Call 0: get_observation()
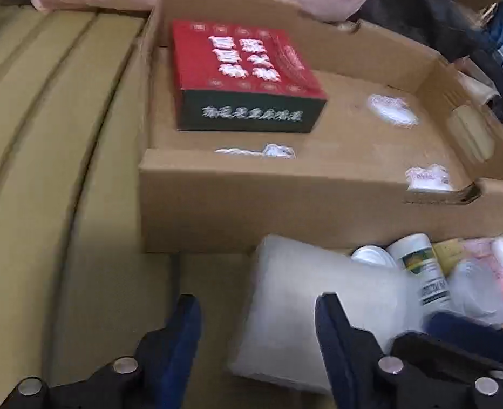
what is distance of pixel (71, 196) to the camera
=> Roughly 16.9 centimetres.
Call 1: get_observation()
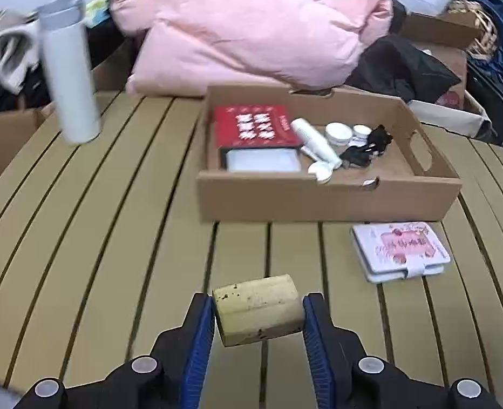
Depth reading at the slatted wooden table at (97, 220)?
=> Roughly 35.9 centimetres.
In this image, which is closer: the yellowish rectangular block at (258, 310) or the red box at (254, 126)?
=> The yellowish rectangular block.
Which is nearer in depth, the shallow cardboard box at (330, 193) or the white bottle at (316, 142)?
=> The shallow cardboard box.
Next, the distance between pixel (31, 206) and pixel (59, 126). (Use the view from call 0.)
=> Roughly 6.5 centimetres.
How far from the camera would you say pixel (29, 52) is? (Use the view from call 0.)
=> Roughly 23.4 centimetres.
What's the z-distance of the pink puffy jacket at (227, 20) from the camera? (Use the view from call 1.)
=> Roughly 47.0 centimetres.
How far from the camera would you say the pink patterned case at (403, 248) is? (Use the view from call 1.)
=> Roughly 33.3 centimetres.
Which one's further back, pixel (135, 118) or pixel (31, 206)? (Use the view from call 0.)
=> Pixel (135, 118).
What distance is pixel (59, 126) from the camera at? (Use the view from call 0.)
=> Roughly 19.4 centimetres.
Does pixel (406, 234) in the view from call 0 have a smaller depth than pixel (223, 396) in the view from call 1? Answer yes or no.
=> Yes.
